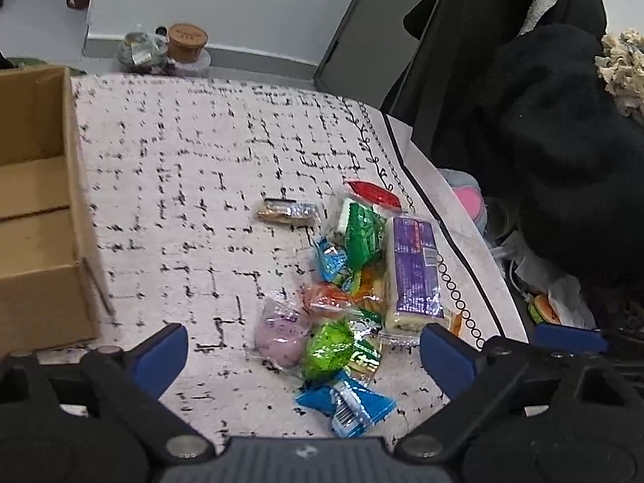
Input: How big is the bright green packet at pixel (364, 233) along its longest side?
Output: 0.053 metres.
